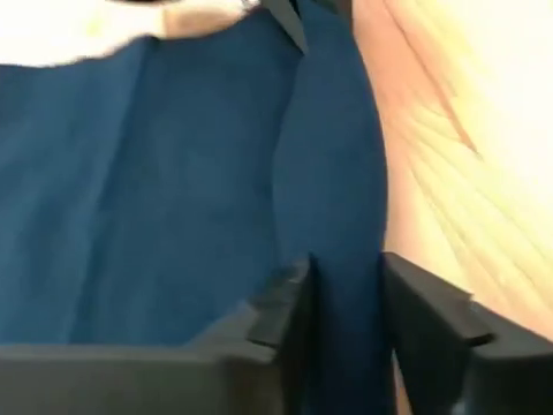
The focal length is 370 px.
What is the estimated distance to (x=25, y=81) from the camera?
23.7 cm

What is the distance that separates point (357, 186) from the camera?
14.0 centimetres

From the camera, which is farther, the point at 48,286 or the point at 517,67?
the point at 48,286

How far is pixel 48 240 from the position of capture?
0.19 meters

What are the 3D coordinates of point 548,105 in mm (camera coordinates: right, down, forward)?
(107, -40, 136)

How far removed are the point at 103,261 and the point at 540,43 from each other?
213 millimetres

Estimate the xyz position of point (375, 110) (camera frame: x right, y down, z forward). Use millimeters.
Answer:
(41, -40, 152)

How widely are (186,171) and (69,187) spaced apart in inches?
2.55

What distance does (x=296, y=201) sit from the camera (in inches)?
5.89

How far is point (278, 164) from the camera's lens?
0.16 metres

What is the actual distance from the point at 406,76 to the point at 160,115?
0.398 feet

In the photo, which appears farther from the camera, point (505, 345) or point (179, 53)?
point (179, 53)

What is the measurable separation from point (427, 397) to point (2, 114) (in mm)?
265

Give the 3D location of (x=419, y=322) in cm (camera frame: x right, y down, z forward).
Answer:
(3.1, 2.5, 7.7)

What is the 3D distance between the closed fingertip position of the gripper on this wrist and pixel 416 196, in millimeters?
53

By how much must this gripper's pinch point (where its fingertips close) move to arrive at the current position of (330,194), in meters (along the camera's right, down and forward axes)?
(0.001, -0.026, 0.035)

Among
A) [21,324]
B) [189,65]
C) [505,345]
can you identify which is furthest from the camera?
[189,65]

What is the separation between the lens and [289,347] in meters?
0.07

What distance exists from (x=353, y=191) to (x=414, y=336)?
6.8 centimetres

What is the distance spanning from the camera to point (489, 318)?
6.3 cm

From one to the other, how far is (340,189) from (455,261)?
4.9cm

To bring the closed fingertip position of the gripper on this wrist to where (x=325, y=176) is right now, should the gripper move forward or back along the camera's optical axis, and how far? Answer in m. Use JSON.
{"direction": "forward", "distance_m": 0.039}

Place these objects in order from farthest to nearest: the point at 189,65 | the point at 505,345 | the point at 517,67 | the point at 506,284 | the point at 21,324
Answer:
the point at 189,65 > the point at 21,324 > the point at 517,67 > the point at 506,284 > the point at 505,345

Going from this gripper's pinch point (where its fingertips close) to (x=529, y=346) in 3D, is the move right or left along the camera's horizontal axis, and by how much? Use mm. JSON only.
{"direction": "right", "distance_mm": 18}

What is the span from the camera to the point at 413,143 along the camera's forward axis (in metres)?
0.15

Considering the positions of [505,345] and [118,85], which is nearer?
[505,345]

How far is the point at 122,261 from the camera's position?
0.557ft
